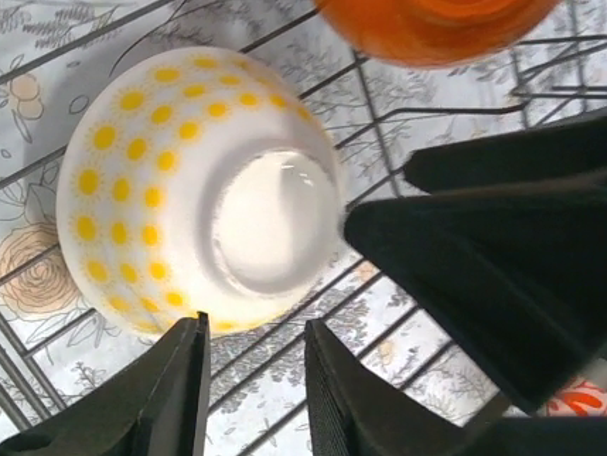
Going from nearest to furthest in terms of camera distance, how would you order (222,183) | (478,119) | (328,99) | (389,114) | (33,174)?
(222,183) → (33,174) → (328,99) → (389,114) → (478,119)

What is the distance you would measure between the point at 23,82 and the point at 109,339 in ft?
0.373

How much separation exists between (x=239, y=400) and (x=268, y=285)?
12.8 centimetres

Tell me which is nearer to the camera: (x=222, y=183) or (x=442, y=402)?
(x=222, y=183)

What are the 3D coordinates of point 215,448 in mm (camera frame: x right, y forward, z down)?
(-46, 311, 115)

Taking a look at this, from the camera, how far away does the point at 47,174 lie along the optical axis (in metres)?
0.236

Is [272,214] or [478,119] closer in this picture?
[272,214]

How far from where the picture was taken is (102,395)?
0.090 m

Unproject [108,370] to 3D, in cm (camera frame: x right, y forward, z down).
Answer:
(-8.8, 26.7, 6.4)

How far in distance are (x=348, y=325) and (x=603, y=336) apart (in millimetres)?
201

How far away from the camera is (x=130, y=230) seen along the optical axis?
0.647 ft

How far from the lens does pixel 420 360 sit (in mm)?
397

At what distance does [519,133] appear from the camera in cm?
23.5

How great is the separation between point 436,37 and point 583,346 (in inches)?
4.82

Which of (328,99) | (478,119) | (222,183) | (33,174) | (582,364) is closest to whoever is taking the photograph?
(582,364)

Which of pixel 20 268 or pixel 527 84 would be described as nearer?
pixel 20 268

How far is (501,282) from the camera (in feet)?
0.558

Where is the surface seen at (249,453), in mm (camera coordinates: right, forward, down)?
(-30, 326, 123)

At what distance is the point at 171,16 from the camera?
25.5 centimetres

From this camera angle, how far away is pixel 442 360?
1.344ft

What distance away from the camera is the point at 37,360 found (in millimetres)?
247

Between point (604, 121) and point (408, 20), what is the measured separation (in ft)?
0.254

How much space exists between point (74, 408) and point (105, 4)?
7.67 inches
